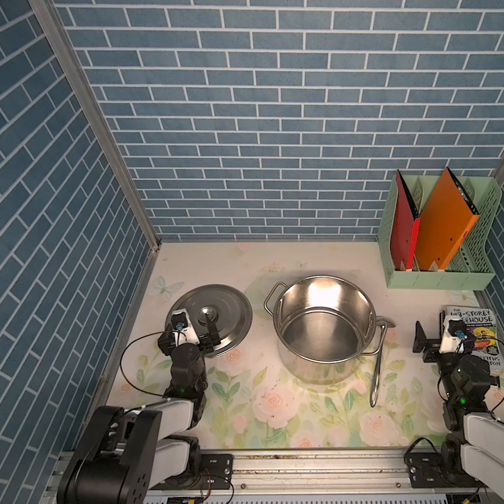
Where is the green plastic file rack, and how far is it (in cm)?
(470, 267), 115.2 cm
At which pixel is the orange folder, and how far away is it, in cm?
(445, 220), 101.0 cm
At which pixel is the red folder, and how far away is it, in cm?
(403, 256), 102.8 cm
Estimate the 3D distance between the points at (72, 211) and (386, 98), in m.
0.861
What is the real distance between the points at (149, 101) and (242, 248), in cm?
53.9
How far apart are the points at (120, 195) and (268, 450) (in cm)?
88.4
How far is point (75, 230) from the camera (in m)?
0.819
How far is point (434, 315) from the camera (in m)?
1.037
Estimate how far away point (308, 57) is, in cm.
79.1
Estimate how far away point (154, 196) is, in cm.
110.7
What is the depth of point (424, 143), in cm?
97.0
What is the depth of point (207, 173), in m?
1.044
